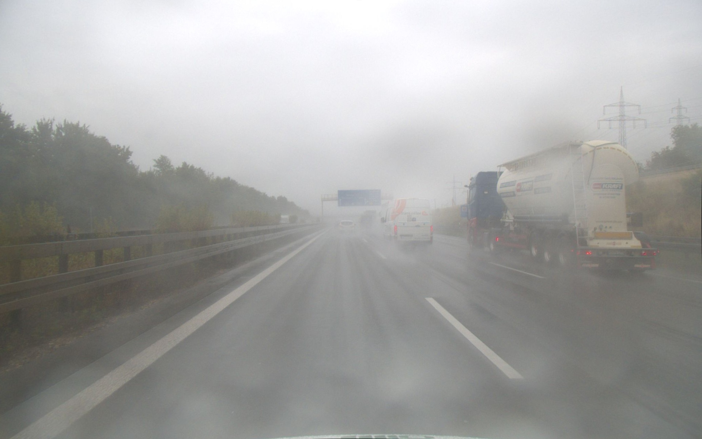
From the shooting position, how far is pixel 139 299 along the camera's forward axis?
10631mm

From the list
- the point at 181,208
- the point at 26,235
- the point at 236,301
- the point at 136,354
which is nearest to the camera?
the point at 136,354

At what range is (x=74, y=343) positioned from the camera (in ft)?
24.5

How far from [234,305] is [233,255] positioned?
9486 millimetres

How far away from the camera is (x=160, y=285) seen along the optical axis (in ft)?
39.8

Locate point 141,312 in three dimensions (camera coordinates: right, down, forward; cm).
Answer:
(-365, 156, 1000)

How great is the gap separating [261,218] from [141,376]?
23.9 metres

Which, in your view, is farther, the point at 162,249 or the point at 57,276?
the point at 162,249

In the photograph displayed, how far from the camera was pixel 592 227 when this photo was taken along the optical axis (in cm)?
1643

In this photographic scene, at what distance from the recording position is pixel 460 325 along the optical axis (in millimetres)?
8645

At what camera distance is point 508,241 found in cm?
2424

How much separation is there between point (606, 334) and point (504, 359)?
11000 millimetres

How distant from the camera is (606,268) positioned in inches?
591

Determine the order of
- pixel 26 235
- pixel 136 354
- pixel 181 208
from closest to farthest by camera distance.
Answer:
1. pixel 136 354
2. pixel 26 235
3. pixel 181 208

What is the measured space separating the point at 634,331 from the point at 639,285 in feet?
3.88

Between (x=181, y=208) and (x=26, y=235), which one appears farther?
(x=181, y=208)

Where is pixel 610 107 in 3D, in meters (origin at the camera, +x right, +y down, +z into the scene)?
(7.06, -2.89, 16.43)

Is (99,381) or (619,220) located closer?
(99,381)

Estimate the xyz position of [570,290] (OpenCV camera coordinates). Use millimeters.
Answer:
(5931, 1963, 16403)

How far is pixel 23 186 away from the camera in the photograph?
52501 millimetres

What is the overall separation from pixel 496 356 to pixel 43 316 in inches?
256

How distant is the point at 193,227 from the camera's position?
1630cm

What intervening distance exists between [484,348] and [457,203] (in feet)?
194
